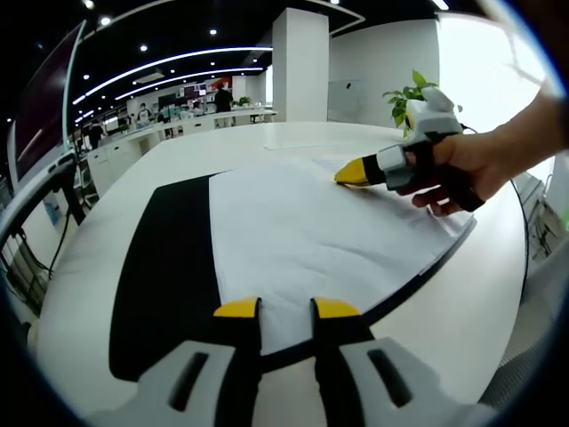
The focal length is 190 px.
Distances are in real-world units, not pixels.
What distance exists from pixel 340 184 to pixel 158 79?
7353mm

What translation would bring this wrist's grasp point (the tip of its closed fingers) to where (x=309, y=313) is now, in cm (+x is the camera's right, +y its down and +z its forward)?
(1.2, 0.8, -0.4)

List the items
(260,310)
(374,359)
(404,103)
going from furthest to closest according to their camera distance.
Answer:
1. (404,103)
2. (260,310)
3. (374,359)

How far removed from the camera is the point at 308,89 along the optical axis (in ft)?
7.856

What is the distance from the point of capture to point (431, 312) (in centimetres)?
10.0

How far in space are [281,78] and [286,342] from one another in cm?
307.0

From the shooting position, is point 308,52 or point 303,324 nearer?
point 303,324

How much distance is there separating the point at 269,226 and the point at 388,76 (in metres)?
3.146

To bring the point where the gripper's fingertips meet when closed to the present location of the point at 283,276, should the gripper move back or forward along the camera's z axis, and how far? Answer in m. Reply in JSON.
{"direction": "forward", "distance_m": 0.023}

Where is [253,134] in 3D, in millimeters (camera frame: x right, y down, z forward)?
(-123, -297, 654)

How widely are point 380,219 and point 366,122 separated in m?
3.124

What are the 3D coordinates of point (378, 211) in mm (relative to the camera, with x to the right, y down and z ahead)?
(109, -3, 203)

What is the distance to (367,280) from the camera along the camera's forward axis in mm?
129

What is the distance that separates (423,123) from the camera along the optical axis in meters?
0.148

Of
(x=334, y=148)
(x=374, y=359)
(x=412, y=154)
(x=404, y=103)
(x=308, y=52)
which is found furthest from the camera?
(x=308, y=52)

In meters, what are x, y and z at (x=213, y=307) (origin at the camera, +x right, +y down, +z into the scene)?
(-0.053, 0.068, 0.116)

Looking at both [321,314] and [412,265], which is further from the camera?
[412,265]

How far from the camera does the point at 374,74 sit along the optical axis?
213.9 centimetres

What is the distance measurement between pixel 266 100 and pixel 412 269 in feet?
22.842

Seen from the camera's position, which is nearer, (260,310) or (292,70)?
(260,310)

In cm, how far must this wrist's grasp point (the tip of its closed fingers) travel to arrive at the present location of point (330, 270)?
4.2

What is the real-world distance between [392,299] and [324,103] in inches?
124.69

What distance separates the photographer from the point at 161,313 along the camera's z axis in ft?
0.343

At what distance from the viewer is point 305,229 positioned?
0.184m

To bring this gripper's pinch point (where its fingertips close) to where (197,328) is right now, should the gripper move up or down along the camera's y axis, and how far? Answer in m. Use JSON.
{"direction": "down", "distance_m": 0.021}

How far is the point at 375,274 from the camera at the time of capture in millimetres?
132

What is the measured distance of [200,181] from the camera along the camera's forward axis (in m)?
0.299
